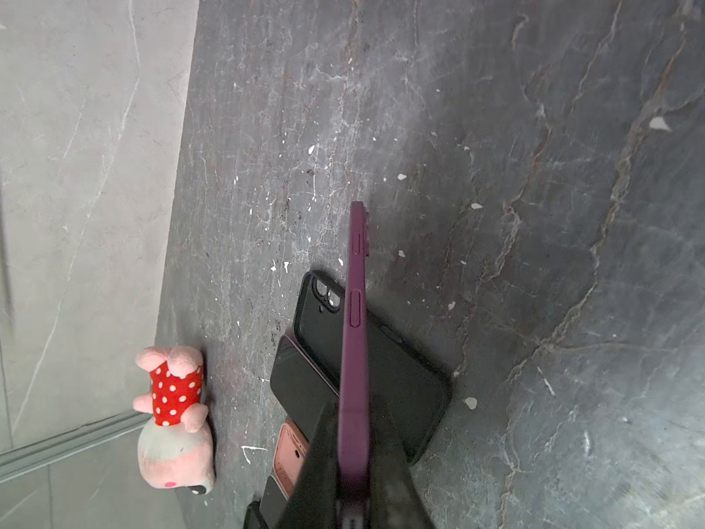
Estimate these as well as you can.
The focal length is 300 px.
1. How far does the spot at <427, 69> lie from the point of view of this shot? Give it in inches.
7 inches
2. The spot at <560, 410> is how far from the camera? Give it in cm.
15 centimeters
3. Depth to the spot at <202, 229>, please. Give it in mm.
453 millimeters
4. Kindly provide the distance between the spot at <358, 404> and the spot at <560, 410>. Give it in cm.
13 centimeters
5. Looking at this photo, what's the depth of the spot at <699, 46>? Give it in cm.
11 centimeters
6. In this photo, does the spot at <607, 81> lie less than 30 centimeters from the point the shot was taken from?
yes
